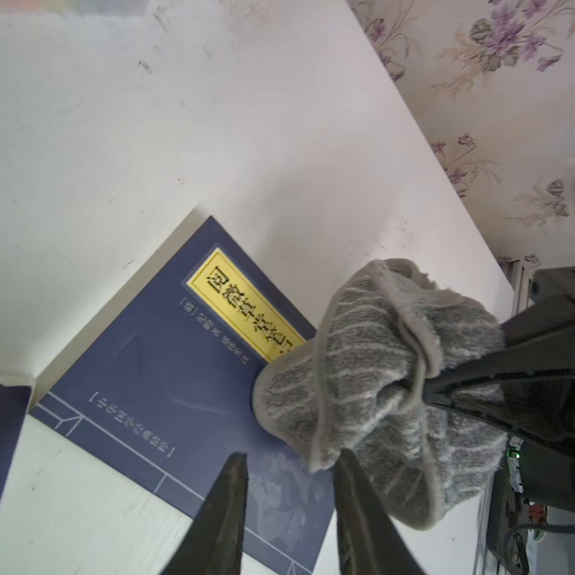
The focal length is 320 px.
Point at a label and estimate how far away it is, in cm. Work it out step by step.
Position in the image: (237, 303)
Opposite edges: (226, 325), (261, 292)
Size in pixels = sqrt((261 - 226)^2 + (325 - 292)^2) = 48 px
True size ≈ 3.2 cm
Depth = focal length * true size / size in pixels = 320 * 3.2 / 48 = 21.3 cm
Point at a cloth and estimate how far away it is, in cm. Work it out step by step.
Position in the image: (377, 388)
Opposite edges: (321, 321), (492, 473)
Size in pixels = sqrt((492 - 321)^2 + (473 - 321)^2) = 229 px
True size ≈ 11.6 cm
Depth = focal length * true size / size in pixels = 320 * 11.6 / 229 = 16.2 cm
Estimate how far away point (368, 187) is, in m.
0.346
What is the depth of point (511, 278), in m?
0.566
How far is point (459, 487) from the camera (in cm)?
16.4
